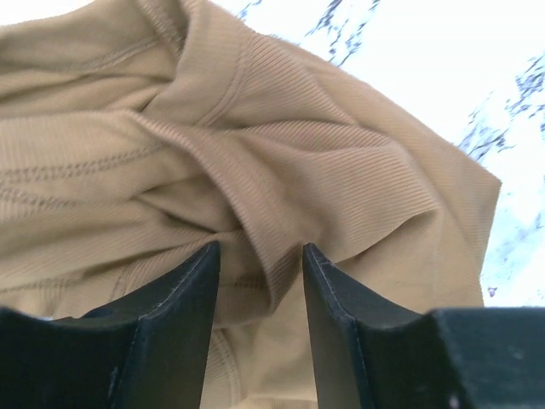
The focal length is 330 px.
I'd like to know how much farther the spot at 503,278 is than the spot at 303,134 from where the camera is. Answer in cm. Answer: About 7.6 centimetres
Nearer to camera: the spot at 485,147, or the spot at 31,115? Answer: The spot at 31,115
The spot at 61,166 is how far from the spot at 524,182? Answer in cm. Answer: About 24.2 centimetres
Distance from camera to the spot at 61,166: does it exceed 20 centimetres? Reply YES or NO. Answer: NO
Depth to the spot at 275,302, please. Answer in cm. Answer: About 14.6 centimetres
From this vantage point, how far off is the spot at 524,182? Answer in cm. Answer: About 20.1 centimetres
Can you estimate how far the spot at 31,115 is from the spot at 485,147? Answer in cm. Answer: About 22.0 centimetres
